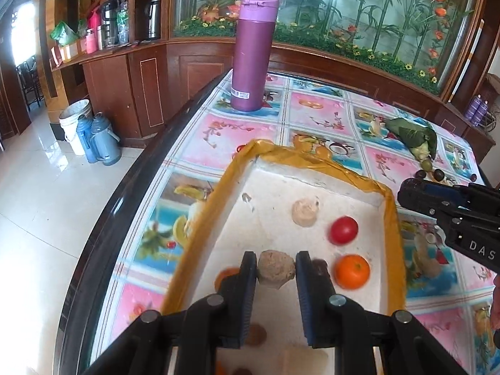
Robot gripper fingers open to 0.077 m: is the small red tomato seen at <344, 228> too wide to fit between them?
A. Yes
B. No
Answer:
B
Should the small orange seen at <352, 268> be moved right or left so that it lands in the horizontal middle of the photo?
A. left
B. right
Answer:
A
